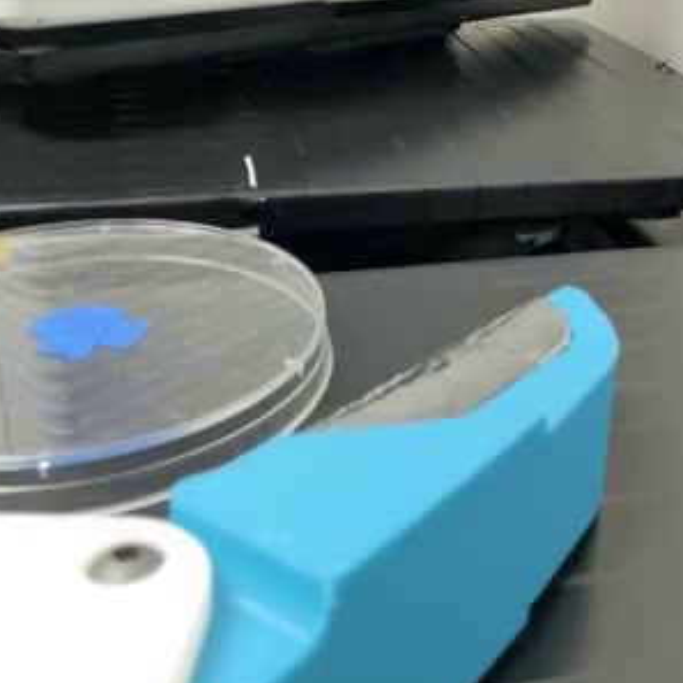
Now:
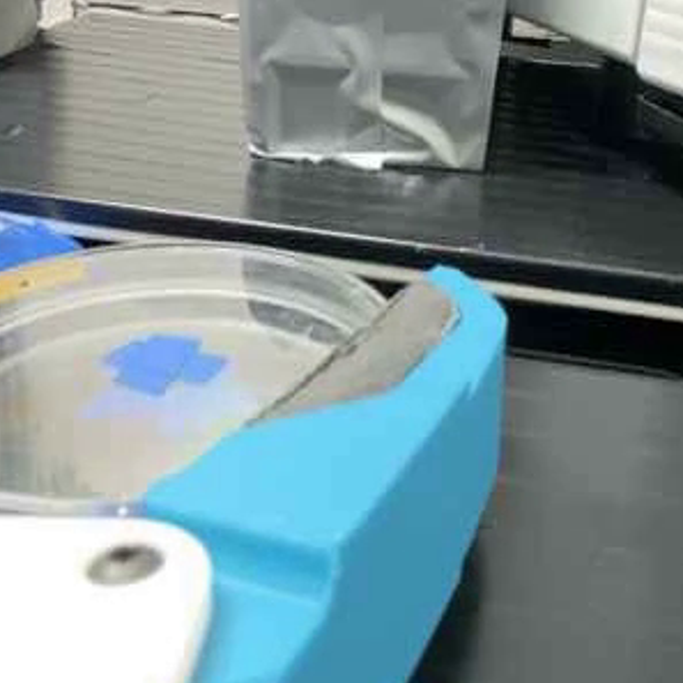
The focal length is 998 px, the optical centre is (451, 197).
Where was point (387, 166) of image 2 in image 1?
out of view
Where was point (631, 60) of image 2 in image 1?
out of view
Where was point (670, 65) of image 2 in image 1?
out of view
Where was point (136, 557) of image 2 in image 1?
on the gripper
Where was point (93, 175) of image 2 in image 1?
out of view
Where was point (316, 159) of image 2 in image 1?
out of view
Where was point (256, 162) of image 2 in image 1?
out of view
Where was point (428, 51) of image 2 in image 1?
out of view
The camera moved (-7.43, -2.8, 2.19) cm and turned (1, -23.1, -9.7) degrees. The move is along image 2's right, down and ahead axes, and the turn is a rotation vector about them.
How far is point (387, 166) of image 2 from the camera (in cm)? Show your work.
Match in image 1: out of view, so can't triangulate
Estimated depth ≈ 36.7 cm
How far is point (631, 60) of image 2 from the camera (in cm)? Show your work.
Match in image 1: out of view, so can't triangulate
Estimated depth ≈ 35.3 cm
